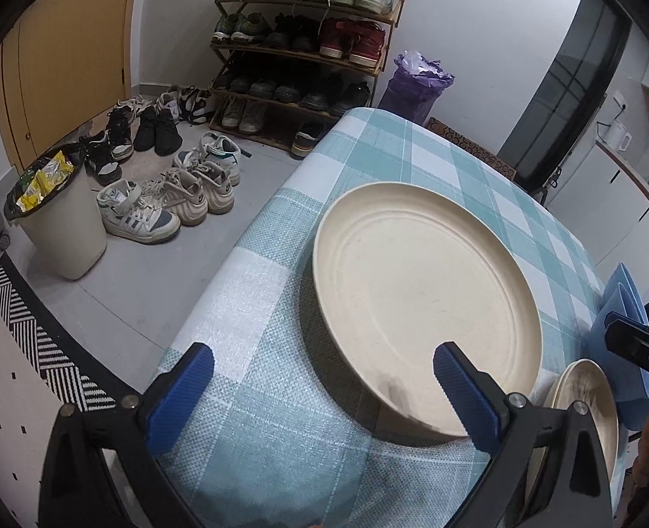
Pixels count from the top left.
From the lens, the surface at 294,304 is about 15 cm away.
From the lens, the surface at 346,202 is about 18 cm away.
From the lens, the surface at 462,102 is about 86 cm away.
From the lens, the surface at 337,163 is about 25 cm away.
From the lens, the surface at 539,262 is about 28 cm away.
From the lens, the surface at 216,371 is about 12 cm away.
